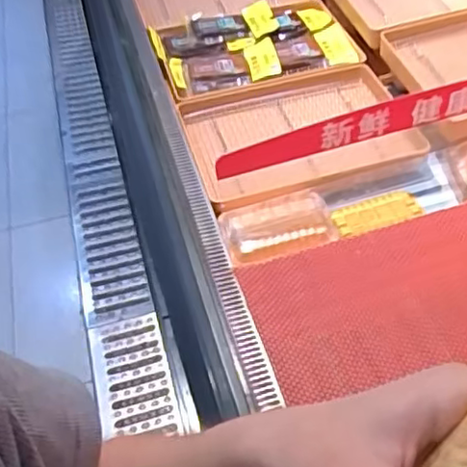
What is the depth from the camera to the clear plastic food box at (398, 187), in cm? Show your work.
Edge pixels: (330, 217), (452, 175)
Real size across the view ≈ 22.2 cm
Size in pixels = √((452 − 330)² + (217 − 175)²) = 129 px
Focal length ≈ 630 px
Distance from the camera = focal length × real size ÷ size in pixels = 630 × 22.2 ÷ 129 = 108.4 cm
